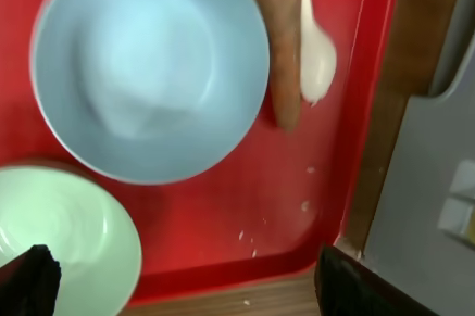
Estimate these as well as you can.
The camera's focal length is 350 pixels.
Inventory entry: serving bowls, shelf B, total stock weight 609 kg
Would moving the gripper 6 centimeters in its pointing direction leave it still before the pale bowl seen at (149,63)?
Yes.
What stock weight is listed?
The listed stock weight is 609 kg.
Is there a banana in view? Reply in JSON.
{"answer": "no"}
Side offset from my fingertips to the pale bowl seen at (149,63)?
In the left-right direction, the pale bowl seen at (149,63) is displaced from the claw by 2.3 centimeters left.
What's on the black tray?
The tray is red; it holds bowls.
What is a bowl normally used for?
Holding food or liquid.
